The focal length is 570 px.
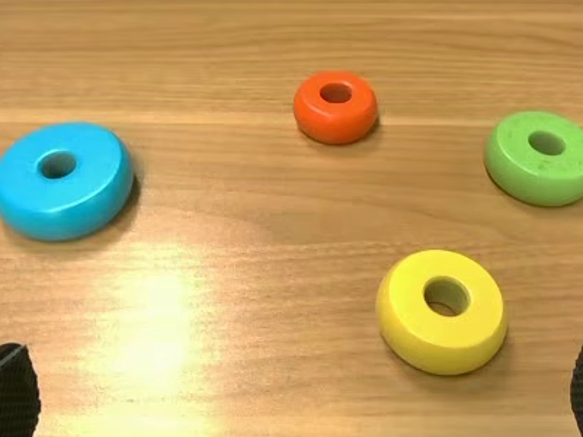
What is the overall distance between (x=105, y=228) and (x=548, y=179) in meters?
0.200

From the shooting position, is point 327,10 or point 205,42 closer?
point 205,42

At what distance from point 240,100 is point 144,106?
5.2cm

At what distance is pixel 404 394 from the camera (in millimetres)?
209

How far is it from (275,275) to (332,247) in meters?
0.029

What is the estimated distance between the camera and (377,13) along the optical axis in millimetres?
374

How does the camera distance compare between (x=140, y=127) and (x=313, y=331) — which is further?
(x=140, y=127)

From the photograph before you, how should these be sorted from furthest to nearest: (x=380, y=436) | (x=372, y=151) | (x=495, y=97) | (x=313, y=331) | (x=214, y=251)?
(x=495, y=97), (x=372, y=151), (x=214, y=251), (x=313, y=331), (x=380, y=436)

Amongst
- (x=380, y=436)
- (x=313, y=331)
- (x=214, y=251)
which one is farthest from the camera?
(x=214, y=251)

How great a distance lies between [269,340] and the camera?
222mm

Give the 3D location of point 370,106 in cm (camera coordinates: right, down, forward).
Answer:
(4.0, -5.7, 28.4)

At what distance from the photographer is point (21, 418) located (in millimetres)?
79

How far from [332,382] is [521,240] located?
0.110 metres

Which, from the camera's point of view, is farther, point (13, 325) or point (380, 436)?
point (13, 325)

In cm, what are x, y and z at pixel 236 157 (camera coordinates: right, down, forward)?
(-2.8, -3.1, 28.5)

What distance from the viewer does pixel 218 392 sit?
0.208 metres

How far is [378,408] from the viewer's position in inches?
8.09

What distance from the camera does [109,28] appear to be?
0.358 metres

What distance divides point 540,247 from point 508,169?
0.126 feet

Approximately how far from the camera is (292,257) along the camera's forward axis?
0.247 meters

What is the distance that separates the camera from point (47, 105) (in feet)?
1.015

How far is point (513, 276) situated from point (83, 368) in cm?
17.6

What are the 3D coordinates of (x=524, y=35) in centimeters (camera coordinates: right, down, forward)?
(15.1, -11.9, 35.9)
